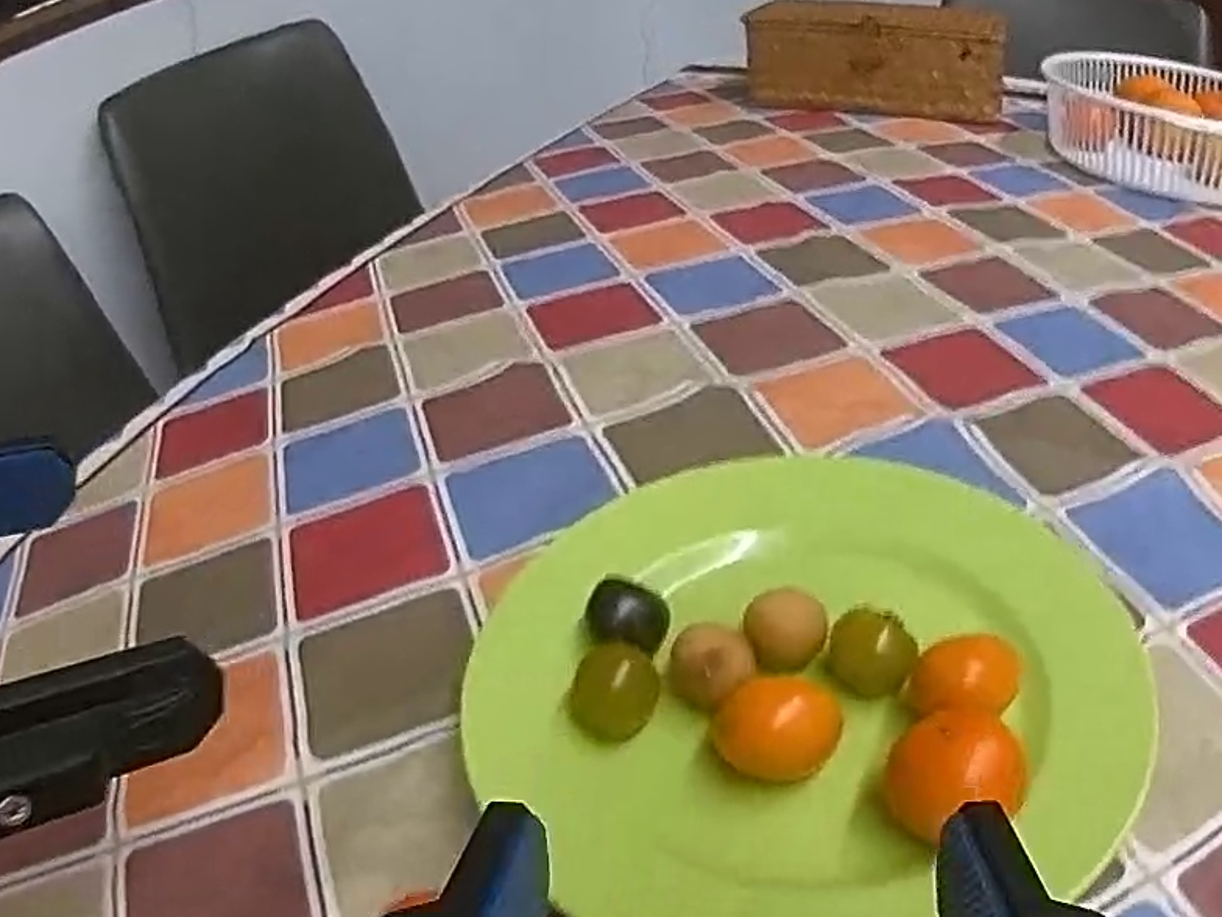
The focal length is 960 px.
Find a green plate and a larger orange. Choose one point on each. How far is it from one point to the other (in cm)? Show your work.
Green plate: at (689, 866), depth ≈ 25.5 cm
Larger orange: at (974, 669), depth ≈ 28.1 cm
Offset across the image ≈ 9.8 cm
Depth offset = 28.1 - 25.5 = 2.6 cm
Total distance = √(offset across the image² + depth offset²) = √(9.8² + 2.6²) = 10.1 cm
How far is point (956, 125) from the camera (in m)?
0.827
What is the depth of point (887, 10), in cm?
84.6
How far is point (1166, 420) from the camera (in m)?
0.438
